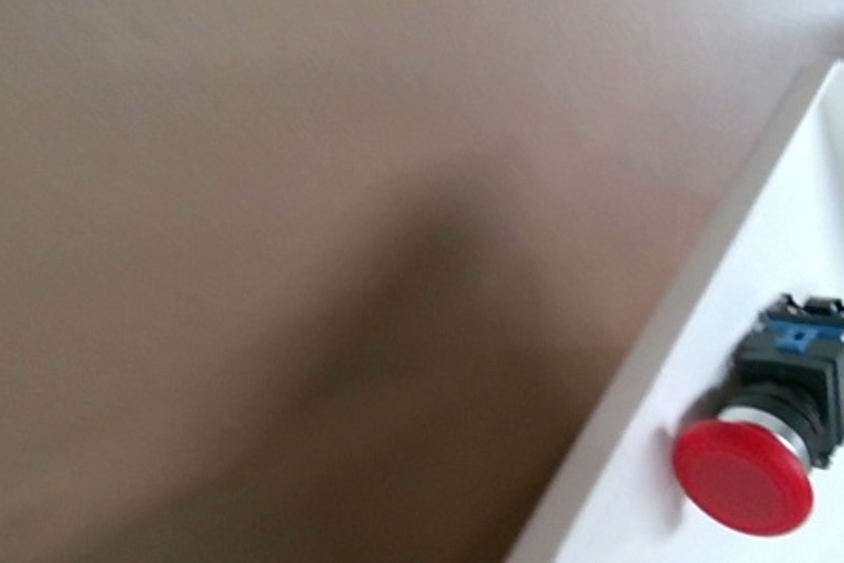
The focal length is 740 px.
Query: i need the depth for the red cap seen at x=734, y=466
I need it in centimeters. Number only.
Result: 19.1
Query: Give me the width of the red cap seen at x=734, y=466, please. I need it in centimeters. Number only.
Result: 3.8
